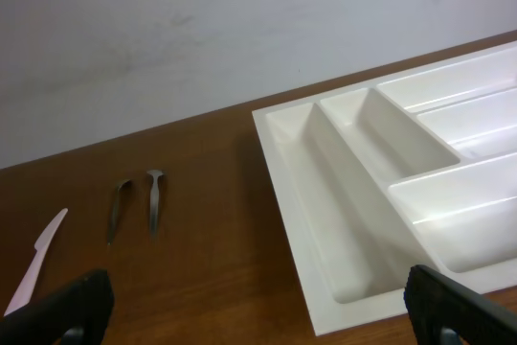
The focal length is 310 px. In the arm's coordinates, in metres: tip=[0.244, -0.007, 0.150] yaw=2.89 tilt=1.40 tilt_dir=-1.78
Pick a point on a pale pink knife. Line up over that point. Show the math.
Pale pink knife: pixel (21, 298)
Where the gripper would land: below the image
Error right in the image ≈ -0.299 m
Error up in the image ≈ 0.131 m
Image right, in the arm's axes = (cos(yaw), sin(yaw)) = (cos(2.89), sin(2.89)) = (-0.969, 0.249)
Image up, in the arm's axes = (-sin(yaw), cos(yaw)) = (-0.249, -0.969)
Move = error right × image right + error up × image up = -0.299 × (-0.969, 0.249) + 0.131 × (-0.249, -0.969) = (0.257, -0.201) m
Target = tip + move = (0.244, -0.007) + (0.257, -0.201) = (0.501, -0.208) m
Length of the move = √(0.257² + (-0.201)²) = 0.326 m
Already lined up (within 0.02 m)? 0.326 ≥ 0.02, so no
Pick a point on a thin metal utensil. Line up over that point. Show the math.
Thin metal utensil: pixel (155, 172)
Where the gripper would land: below the image
Error right in the image ≈ -0.199 m
Error up in the image ≈ 0.326 m
Image right, in the arm's axes = (cos(yaw), sin(yaw)) = (cos(2.89), sin(2.89)) = (-0.969, 0.249)
Image up, in the arm's axes = (-sin(yaw), cos(yaw)) = (-0.249, -0.969)
Move = error right × image right + error up × image up = -0.199 × (-0.969, 0.249) + 0.326 × (-0.249, -0.969) = (0.112, -0.365) m
Target = tip + move = (0.244, -0.007) + (0.112, -0.365) = (0.356, -0.372) m
Length of the move = √(0.112² + (-0.365)²) = 0.382 m
Already lined up (within 0.02 m)? 0.382 ≥ 0.02, so no
